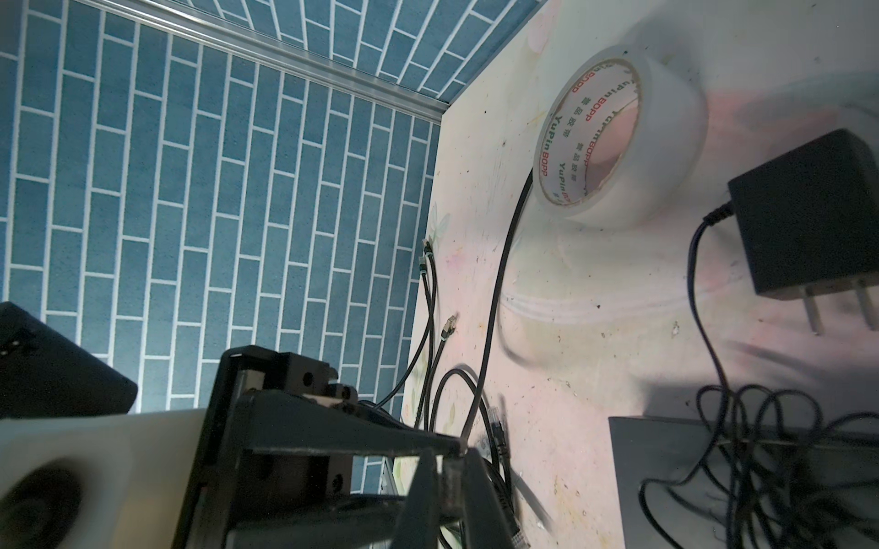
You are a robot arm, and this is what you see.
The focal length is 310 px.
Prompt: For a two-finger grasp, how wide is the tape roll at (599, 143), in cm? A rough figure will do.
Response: About 10 cm.

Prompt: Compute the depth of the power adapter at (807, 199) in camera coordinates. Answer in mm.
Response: About 112 mm.

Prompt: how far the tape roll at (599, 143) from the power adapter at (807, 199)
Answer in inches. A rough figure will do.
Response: About 6 in.

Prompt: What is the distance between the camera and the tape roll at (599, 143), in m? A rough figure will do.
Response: About 0.23 m.

